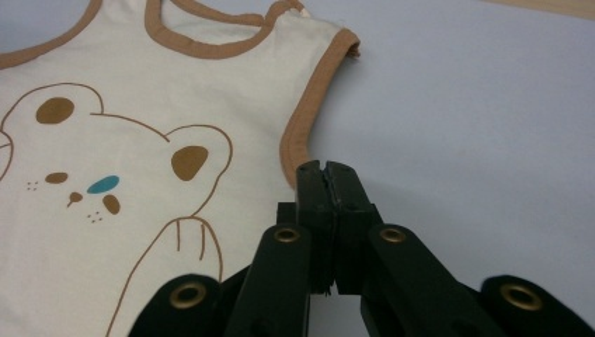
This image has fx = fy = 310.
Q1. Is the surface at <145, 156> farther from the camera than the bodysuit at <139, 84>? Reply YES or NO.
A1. NO

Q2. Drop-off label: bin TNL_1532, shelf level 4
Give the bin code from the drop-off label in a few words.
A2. Bin TNL_1532

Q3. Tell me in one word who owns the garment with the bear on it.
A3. Unknown

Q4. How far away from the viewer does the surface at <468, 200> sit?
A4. Its depth is about 14.6 centimetres.

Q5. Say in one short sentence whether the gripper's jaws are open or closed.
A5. The gripper's jaws are closed.

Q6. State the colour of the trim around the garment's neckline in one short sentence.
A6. The trim around the neckline is brown.

